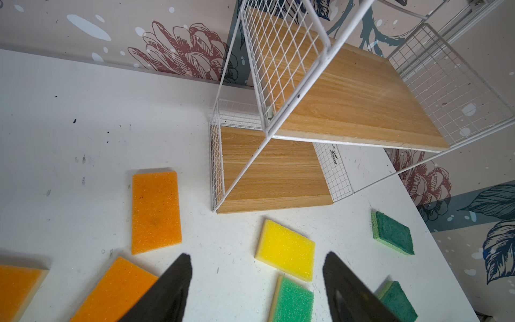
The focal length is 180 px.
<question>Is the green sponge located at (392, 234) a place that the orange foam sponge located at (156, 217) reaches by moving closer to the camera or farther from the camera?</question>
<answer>Farther</answer>
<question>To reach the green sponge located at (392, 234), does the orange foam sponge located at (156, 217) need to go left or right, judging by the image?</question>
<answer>Right</answer>
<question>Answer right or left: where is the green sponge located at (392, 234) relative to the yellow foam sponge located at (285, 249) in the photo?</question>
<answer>Right</answer>
